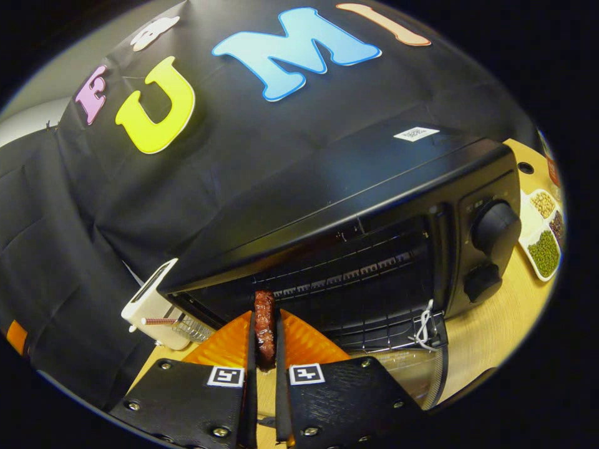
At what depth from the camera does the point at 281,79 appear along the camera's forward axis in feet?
1.024

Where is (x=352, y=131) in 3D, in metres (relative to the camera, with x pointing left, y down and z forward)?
(-0.113, -0.205, 0.352)

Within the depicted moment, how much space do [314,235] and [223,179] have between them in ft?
1.288

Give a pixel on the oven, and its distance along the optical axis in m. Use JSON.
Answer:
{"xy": [361, 218], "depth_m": 0.096}

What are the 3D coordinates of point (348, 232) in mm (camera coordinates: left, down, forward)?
(-25, 4, 100)

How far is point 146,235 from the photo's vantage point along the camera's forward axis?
0.519 metres

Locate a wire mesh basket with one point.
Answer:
(189, 327)

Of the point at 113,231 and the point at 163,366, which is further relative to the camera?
the point at 113,231

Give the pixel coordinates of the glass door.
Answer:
[410, 373]

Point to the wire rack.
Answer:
(361,312)

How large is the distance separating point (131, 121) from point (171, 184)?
283 mm

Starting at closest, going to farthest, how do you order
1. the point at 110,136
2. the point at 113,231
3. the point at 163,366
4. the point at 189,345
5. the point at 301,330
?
the point at 163,366 → the point at 301,330 → the point at 189,345 → the point at 110,136 → the point at 113,231

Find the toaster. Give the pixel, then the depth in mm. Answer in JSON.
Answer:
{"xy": [148, 305], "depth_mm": 249}

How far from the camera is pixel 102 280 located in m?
0.469

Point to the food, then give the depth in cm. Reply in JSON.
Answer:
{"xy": [265, 321], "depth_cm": 11.1}

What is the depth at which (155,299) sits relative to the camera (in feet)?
0.864

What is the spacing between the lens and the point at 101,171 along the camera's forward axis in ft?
1.406

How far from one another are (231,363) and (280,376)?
0.024 metres

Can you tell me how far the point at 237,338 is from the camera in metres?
0.091

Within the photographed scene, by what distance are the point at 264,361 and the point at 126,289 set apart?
842 millimetres

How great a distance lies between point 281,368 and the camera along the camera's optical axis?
0.066m

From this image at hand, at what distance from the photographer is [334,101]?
1.066 feet

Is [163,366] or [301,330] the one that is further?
[301,330]
